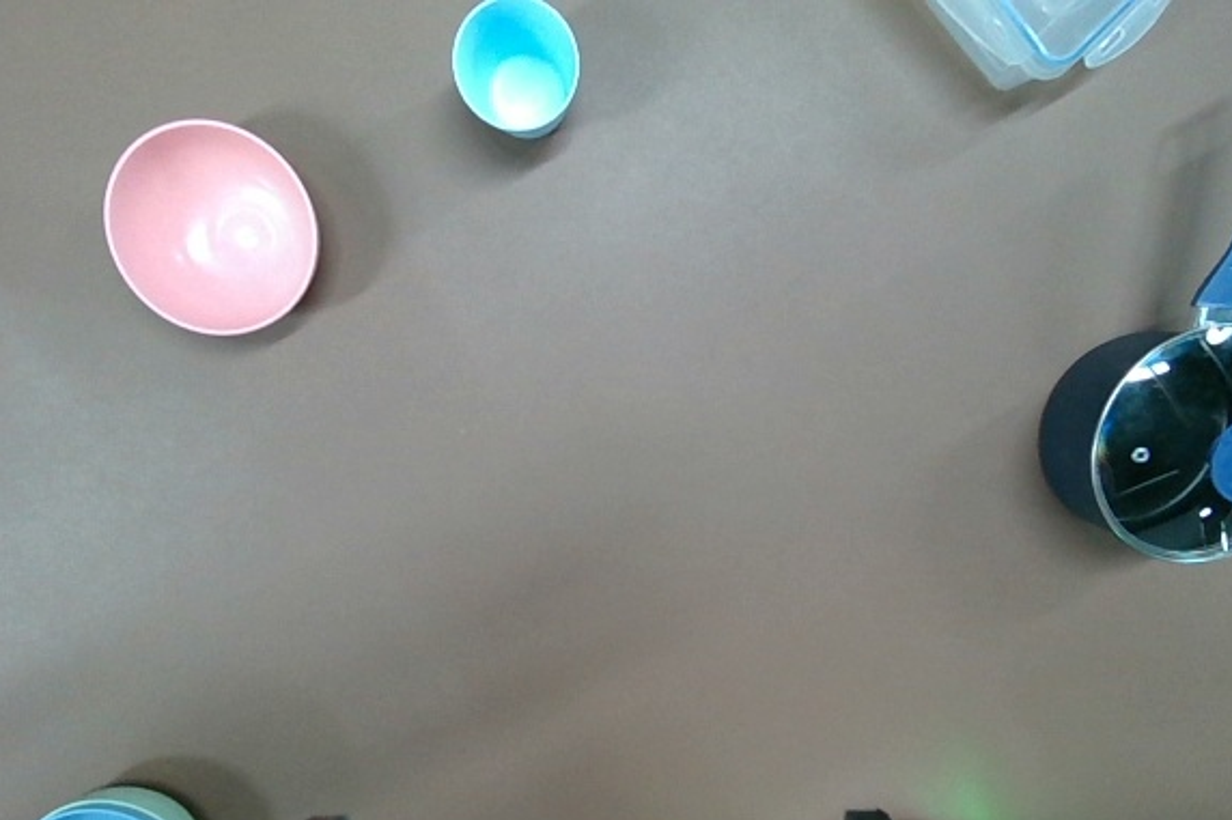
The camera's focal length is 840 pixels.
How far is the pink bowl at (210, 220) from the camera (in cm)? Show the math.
Physical size ≈ 13.7 cm
Edges: (211, 121), (211, 332)
Size in the image = 332 − 121 = 211 px
Depth = focal length × physical size ÷ size in the image = 840 × 13.7 ÷ 211 = 54.5 cm
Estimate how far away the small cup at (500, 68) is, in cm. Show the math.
Physical size ≈ 8.1 cm
Edges: (453, 68), (578, 68)
Size in the image = 578 − 453 = 125 px
Depth = focal length × physical size ÷ size in the image = 840 × 8.1 ÷ 125 = 54.4 cm
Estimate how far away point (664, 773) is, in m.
0.720
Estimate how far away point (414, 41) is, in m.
0.570
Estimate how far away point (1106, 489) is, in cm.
59.4
